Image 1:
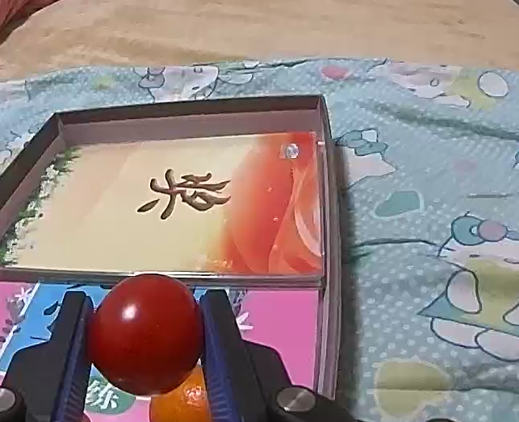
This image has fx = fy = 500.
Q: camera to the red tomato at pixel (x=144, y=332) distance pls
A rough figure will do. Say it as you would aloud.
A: Ten centimetres
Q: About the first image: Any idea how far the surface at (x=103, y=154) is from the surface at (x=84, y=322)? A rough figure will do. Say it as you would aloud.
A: Twenty-eight centimetres
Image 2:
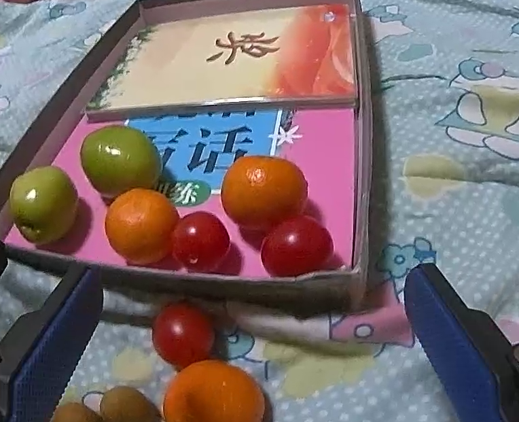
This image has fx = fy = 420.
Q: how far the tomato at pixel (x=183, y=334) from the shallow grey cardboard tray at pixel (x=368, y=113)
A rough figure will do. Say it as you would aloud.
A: Fourteen centimetres
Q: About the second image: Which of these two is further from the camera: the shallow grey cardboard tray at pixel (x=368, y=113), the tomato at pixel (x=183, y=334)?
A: The shallow grey cardboard tray
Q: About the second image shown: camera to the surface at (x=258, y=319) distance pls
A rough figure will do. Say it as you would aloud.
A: Eighteen centimetres
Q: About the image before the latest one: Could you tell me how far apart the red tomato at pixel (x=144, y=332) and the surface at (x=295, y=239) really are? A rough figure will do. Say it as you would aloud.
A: Eighteen centimetres
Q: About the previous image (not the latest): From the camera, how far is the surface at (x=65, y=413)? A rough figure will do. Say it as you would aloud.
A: Eight centimetres
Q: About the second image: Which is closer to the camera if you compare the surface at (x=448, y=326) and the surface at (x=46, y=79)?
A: The surface at (x=448, y=326)
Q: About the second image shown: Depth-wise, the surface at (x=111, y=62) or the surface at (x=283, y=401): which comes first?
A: The surface at (x=283, y=401)
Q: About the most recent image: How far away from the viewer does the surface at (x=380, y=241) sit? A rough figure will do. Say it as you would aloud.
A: Twenty centimetres
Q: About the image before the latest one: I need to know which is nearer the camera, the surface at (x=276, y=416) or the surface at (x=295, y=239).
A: The surface at (x=276, y=416)
